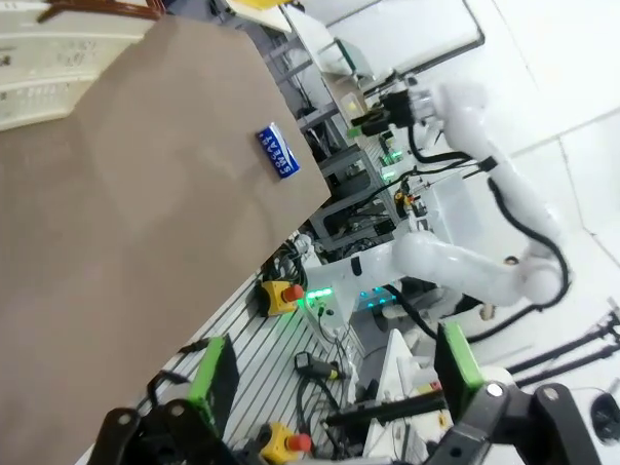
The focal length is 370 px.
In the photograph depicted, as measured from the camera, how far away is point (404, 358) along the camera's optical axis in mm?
1270

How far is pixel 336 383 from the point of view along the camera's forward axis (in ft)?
3.341

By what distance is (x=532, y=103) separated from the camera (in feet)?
11.868

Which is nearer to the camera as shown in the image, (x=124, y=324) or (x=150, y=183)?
(x=124, y=324)

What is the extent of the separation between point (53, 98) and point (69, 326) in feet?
0.863

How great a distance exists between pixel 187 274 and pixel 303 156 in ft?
2.100

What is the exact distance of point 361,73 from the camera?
264.9 centimetres

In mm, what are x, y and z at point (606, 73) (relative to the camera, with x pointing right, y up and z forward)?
(3516, 1912, 3112)

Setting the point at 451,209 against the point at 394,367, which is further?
the point at 451,209

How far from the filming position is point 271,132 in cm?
86.6

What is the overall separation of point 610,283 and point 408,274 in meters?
3.469

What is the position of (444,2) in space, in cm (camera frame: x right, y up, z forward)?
(151.4, 260.6, 345.4)

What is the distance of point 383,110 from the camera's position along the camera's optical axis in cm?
83.3

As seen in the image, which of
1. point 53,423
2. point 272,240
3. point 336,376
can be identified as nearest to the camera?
point 53,423

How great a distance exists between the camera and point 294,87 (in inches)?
157.34

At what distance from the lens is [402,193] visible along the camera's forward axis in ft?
9.147

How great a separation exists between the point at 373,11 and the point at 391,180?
8.055 feet

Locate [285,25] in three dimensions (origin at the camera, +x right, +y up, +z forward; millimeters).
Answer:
(-108, 911, 1461)

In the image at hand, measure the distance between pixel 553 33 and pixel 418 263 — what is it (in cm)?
414.2

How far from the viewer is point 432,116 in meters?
0.820

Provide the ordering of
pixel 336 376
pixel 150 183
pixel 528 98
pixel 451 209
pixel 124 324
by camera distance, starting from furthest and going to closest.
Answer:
pixel 528 98 > pixel 451 209 > pixel 336 376 > pixel 150 183 > pixel 124 324

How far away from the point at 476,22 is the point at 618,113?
6.903 ft

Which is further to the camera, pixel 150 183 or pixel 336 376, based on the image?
pixel 336 376
